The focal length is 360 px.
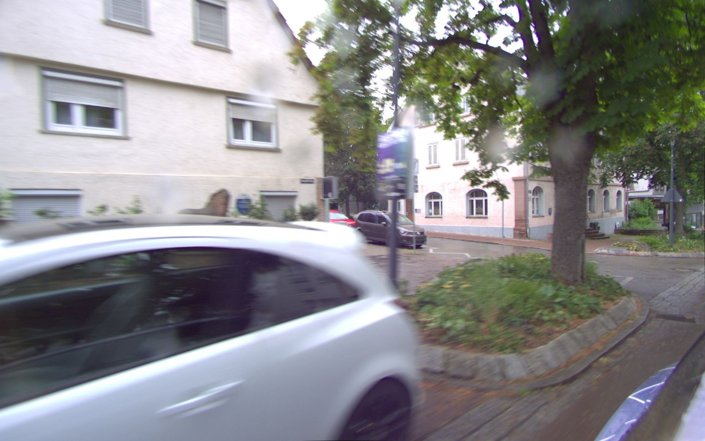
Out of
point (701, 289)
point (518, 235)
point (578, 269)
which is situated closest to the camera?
point (578, 269)

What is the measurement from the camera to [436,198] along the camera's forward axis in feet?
83.4

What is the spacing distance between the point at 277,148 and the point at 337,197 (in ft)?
7.86

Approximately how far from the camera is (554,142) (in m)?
7.18

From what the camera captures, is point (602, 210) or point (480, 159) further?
point (602, 210)

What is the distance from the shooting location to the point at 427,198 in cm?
2587

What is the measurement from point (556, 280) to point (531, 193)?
52.0 feet

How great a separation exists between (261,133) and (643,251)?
53.4ft

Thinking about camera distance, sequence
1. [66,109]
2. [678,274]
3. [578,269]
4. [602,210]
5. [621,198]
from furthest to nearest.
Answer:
[621,198] > [602,210] > [678,274] > [66,109] > [578,269]

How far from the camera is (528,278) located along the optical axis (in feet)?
22.5

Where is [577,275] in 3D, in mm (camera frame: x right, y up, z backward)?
(4296, -1065, -6823)

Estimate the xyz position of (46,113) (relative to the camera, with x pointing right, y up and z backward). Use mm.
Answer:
(-6889, 2260, -8318)

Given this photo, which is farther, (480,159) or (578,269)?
(480,159)

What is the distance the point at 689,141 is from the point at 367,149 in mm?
22693

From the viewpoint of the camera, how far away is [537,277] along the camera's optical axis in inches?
267

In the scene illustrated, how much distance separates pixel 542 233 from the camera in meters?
21.3

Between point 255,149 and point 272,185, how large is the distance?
116cm

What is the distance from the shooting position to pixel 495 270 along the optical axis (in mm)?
7662

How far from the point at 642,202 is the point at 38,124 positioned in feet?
136

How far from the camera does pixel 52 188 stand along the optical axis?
27.6 feet

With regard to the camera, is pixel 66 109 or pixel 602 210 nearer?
pixel 66 109

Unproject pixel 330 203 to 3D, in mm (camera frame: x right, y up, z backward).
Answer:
(-634, 448, -13137)

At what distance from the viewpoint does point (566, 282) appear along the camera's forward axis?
22.2ft
